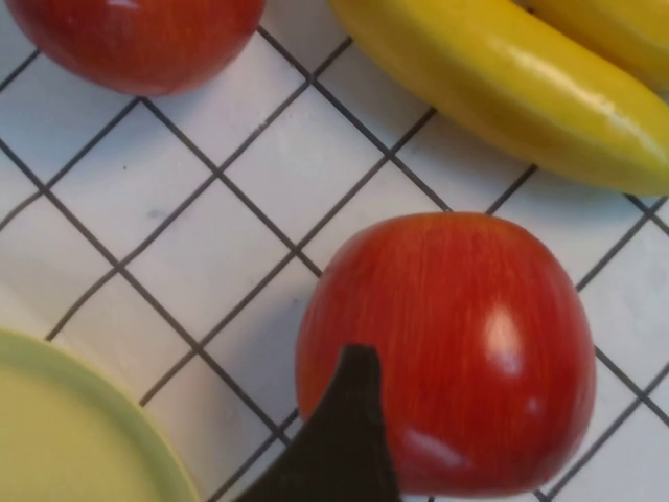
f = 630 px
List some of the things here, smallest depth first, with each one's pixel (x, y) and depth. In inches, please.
1. red apple: [137, 47], 6.6 in
2. yellow banana: [503, 73], 7.1 in
3. yellow banana: [633, 35], 7.3 in
4. light green plate: [67, 434], 8.1 in

